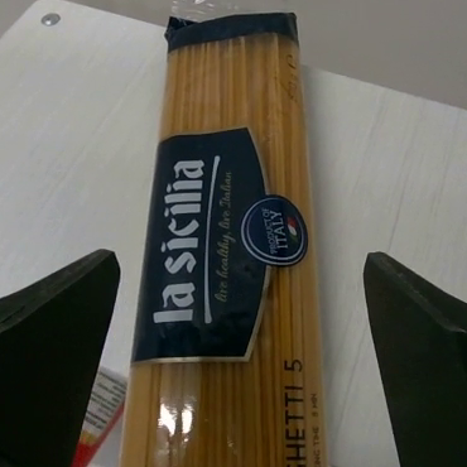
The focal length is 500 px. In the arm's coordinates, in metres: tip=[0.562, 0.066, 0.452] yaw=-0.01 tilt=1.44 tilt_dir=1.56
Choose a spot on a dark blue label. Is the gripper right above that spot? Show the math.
Dark blue label: at (222, 316)
Going straight down, the gripper lands at: (244, 311)
Offset right in the image ≈ -0.008 m
Offset up in the image ≈ -0.002 m
Image right, in the arm's axes = (cos(yaw), sin(yaw)) = (cos(-0.01), sin(-0.01)) = (1.000, -0.010)
Image up, in the arm's axes = (-sin(yaw), cos(yaw)) = (0.010, 1.000)
Move = offset right × image right + offset up × image up = -0.008 × (1.000, -0.010) + (-0.002) × (0.010, 1.000) = (-0.008, -0.002) m
Target = tip + move = (0.562, 0.066) + (-0.008, -0.002) = (0.554, 0.064) m
Length of the move = √((-0.008)² + (-0.002)²) = 0.008 m
Lined up (within 0.02 m)? 0.008 < 0.02, so yes
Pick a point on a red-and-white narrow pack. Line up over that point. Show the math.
Red-and-white narrow pack: at (102, 410)
Going straight down, the gripper lands at: (244, 311)
Offset right in the image ≈ -0.137 m
Offset up in the image ≈ 0.013 m (as if seen from straight overhead; perspective puts the point's pixel below the landing spot)
Image right, in the arm's axes = (cos(yaw), sin(yaw)) = (cos(-0.01), sin(-0.01)) = (1.000, -0.010)
Image up, in the arm's axes = (-sin(yaw), cos(yaw)) = (0.010, 1.000)
Move = offset right × image right + offset up × image up = -0.137 × (1.000, -0.010) + 0.013 × (0.010, 1.000) = (-0.137, 0.014) m
Target = tip + move = (0.562, 0.066) + (-0.137, 0.014) = (0.425, 0.080) m
Length of the move = √((-0.137)² + 0.014²) = 0.138 m
Already lined up (within 0.02 m)? 0.138 ≥ 0.02, so no
